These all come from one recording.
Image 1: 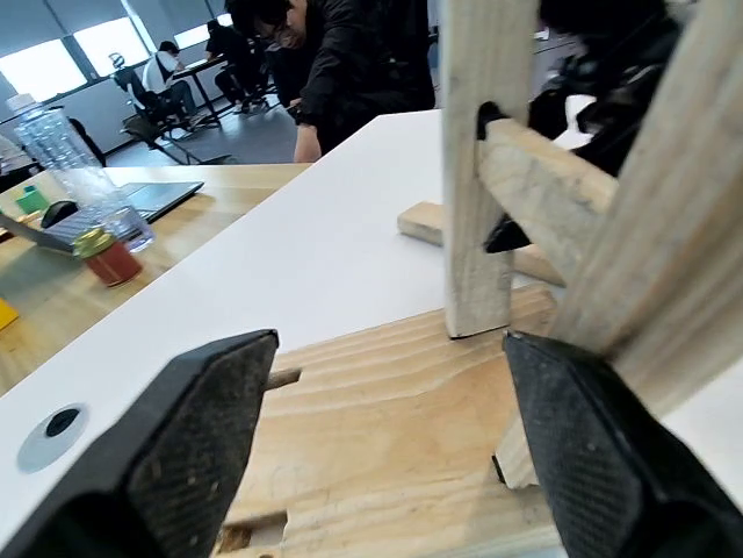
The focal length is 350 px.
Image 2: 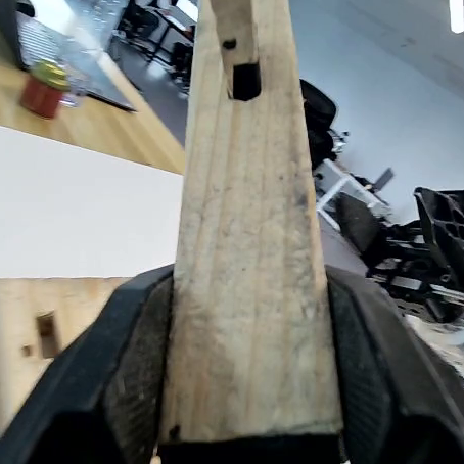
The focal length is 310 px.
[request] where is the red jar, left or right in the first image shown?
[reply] left
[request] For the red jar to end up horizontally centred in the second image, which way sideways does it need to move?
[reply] right
